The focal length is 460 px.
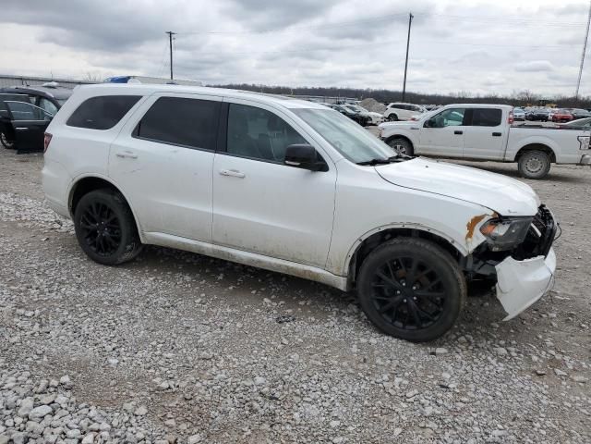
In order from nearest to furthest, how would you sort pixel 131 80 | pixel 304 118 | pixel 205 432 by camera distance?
pixel 205 432
pixel 304 118
pixel 131 80

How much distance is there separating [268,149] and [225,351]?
169 cm

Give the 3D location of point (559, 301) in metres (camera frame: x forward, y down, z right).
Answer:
(4.44, 0.76, 2.53)

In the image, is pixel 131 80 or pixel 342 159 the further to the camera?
pixel 131 80

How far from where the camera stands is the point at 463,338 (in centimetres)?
370

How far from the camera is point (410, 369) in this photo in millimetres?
3256

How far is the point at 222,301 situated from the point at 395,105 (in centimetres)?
3783

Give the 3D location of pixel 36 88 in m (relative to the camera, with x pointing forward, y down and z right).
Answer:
(13.14, -3.79, -7.36)

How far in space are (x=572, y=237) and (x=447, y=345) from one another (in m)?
4.14

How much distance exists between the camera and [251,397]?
9.50ft

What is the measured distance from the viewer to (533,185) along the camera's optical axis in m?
11.3

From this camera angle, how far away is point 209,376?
3.07 meters

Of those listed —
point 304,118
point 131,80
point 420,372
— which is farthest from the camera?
point 131,80

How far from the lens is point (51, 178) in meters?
4.92

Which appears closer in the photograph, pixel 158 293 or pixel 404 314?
pixel 404 314

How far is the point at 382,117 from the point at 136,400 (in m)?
38.1

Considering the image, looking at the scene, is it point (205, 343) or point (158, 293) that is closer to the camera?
point (205, 343)

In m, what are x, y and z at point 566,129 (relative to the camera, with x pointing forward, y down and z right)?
(11.56, -2.30, 6.78)

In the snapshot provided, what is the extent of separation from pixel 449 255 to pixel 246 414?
178 cm

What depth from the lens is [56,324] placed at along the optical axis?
365 centimetres

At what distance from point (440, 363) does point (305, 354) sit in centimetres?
98

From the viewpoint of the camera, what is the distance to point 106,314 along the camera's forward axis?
383cm

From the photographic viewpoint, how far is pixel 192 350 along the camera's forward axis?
3.38 metres
